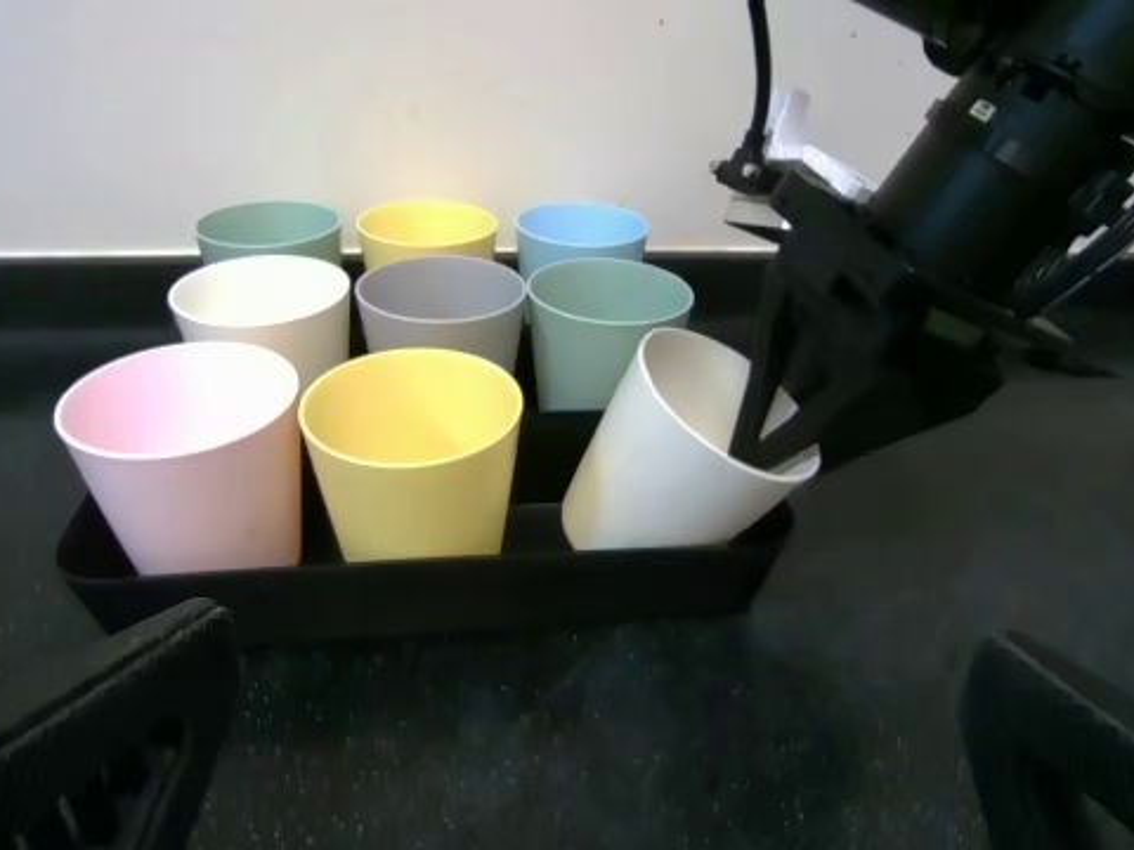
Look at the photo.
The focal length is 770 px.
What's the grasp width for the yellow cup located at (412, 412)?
6 cm
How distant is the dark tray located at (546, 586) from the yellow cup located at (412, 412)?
8 cm
